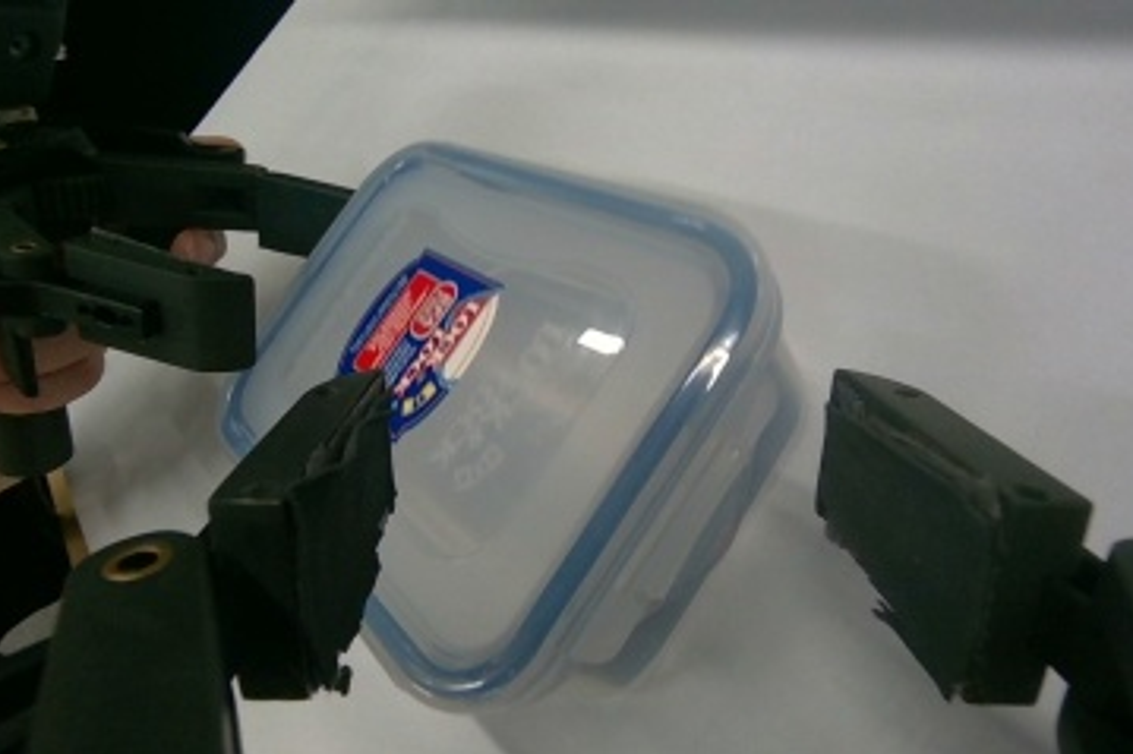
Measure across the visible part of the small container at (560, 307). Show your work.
Actual size ~ 12.0 cm
Edge pixels: (292, 293), (722, 551)
Size in pixels = sqrt((722 - 292)**2 + (551 - 293)**2) = 501 px
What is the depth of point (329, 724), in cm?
17.7
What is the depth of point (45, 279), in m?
0.146
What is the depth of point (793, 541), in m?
0.135
